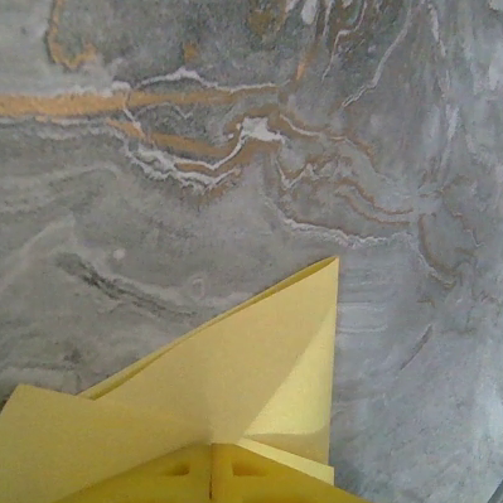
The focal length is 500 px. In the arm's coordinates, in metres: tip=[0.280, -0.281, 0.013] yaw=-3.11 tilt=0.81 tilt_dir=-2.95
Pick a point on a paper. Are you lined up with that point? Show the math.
Paper: at (251, 370)
Where the gripper would land if it went straight down: (201, 470)
Gap right in the image ≈ 0.013 m
Gap up in the image ≈ 0.018 m
Image right, in the arm's axes = (cos(yaw), sin(yaw)) = (cos(-3.11), sin(-3.11)) = (-1.000, -0.032)
Image up, in the arm's axes = (-sin(yaw), cos(yaw)) = (0.032, -1.000)
Move = gap right × image right + gap up × image up = 0.013 × (-1.000, -0.032) + 0.018 × (0.032, -1.000) = (-0.012, -0.018) m
Target = tip + move = (0.280, -0.281) + (-0.012, -0.018) = (0.268, -0.299) m
Length of the move = √((-0.012)² + (-0.018)²) = 0.022 m
Lined up (within 0.02 m)? 0.022 ≥ 0.02, so no
